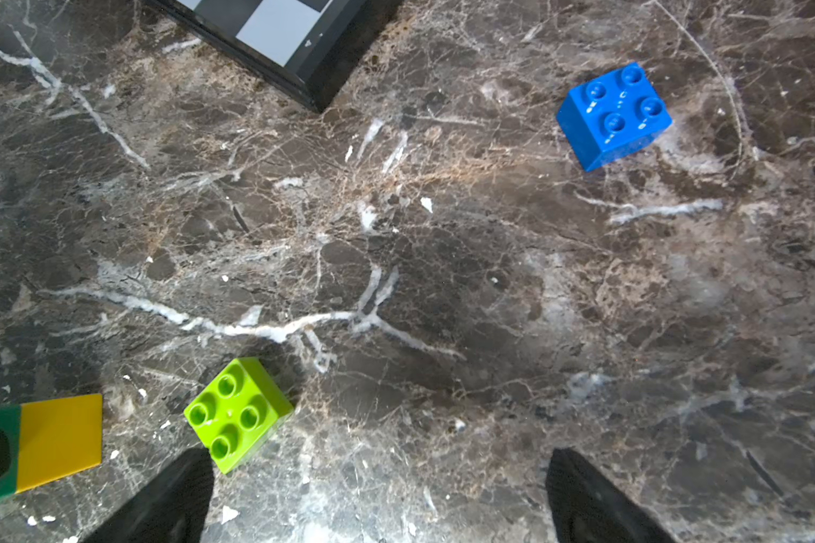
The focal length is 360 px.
### Is the gripper on the left-hand side of the blue square brick at pixel (613, 117)?
A) No B) Yes
B) Yes

### Do the jaws appear to the left of the lime brick at pixel (238, 415)?
A) Yes B) No
B) No

### Picture the gripper moving 67 mm forward the way it points: would its fingertips end up past the lime brick at pixel (238, 415)?
A) No B) Yes
B) Yes

### Along the gripper's pointing axis, does a displacement of 150 mm bring the fingertips beyond the plane level with the blue square brick at pixel (613, 117)?
A) Yes B) No
A) Yes

### With the lime brick at pixel (238, 415) as the fixed target, is the blue square brick at pixel (613, 117) moved down or up in the image?
A) up B) down
B) down

